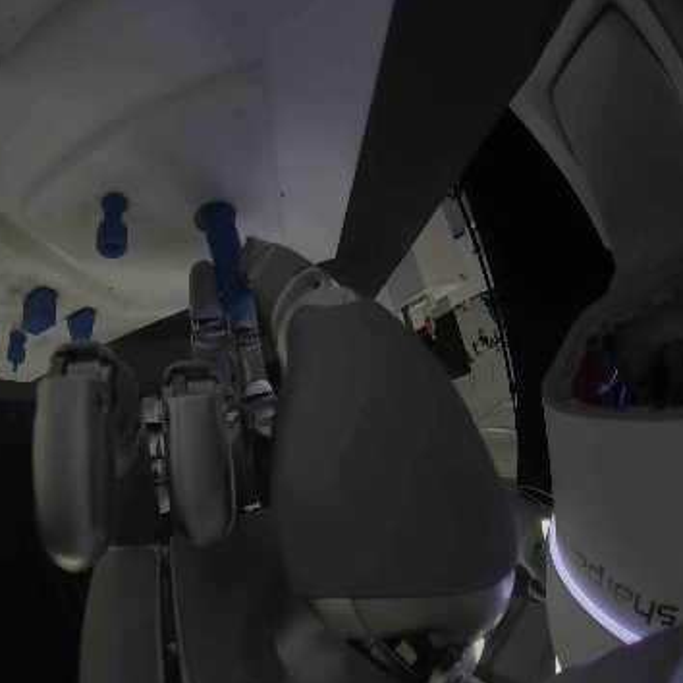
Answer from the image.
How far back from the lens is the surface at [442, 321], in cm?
approximately 175.1 cm
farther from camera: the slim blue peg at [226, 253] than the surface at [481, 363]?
nope
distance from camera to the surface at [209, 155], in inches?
approximately 3.4 in
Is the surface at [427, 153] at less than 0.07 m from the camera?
nope
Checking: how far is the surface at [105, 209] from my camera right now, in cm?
approximately 7.5 cm
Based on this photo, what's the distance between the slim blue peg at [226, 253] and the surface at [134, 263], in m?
approximately 0.065 m
